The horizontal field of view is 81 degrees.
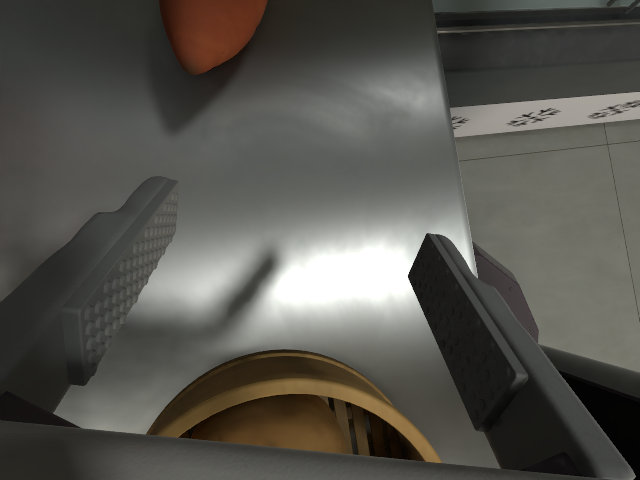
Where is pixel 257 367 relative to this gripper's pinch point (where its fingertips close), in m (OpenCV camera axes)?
(-0.032, 0.082, 0.084)

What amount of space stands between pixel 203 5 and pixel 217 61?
0.03 metres

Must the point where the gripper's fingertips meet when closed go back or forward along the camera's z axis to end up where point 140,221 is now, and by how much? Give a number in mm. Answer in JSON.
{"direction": "back", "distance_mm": 43}

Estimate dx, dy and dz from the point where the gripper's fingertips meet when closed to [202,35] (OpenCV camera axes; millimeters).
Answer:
(-61, -113, 68)

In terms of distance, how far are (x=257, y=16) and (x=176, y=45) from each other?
2.27 inches

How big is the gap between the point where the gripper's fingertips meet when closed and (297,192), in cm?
13.4

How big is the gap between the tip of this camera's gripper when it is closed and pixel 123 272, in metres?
0.07

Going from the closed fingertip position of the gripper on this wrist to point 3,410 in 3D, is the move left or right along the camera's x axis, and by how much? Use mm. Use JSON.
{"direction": "left", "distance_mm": 40}

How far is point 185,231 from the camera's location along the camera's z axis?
0.857 ft

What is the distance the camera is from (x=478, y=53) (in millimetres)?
618

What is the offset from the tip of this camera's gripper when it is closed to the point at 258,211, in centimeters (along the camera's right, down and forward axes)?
(-3.8, -1.7, 12.4)

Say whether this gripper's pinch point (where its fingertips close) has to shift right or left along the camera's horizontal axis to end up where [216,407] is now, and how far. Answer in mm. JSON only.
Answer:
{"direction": "left", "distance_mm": 46}

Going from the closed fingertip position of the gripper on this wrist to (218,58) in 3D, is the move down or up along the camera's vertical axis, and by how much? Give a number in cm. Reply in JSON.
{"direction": "up", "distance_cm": 10.8}

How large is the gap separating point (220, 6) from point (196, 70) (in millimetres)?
38

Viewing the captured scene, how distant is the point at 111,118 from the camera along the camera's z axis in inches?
10.15

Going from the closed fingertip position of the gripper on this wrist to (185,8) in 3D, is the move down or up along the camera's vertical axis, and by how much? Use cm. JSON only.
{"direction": "up", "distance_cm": 12.6}

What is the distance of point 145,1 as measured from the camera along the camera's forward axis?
0.27 meters

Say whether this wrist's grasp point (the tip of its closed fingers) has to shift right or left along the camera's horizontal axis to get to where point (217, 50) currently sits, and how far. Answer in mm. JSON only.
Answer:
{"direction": "left", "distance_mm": 55}

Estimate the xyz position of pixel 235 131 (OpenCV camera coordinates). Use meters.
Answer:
(-0.061, -0.079, 0.271)

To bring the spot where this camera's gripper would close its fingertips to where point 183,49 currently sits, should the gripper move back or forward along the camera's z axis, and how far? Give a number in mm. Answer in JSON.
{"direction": "forward", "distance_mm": 69}
